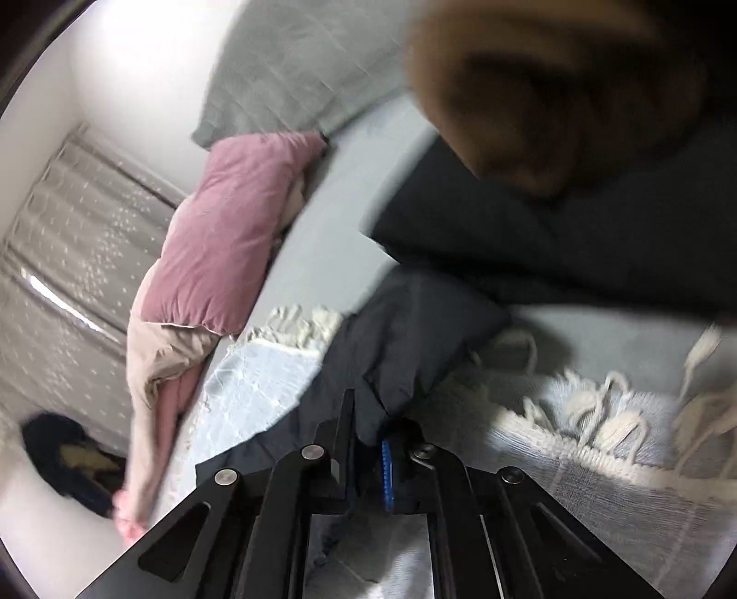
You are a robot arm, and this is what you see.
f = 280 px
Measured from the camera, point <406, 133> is 15 inches away.
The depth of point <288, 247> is 21 inches.
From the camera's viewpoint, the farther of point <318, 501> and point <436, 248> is point <436, 248>.
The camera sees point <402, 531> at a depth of 4 inches.
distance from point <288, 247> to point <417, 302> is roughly 18 inches
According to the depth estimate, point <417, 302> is 5 inches from the camera.
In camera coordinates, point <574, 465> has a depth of 3 inches.
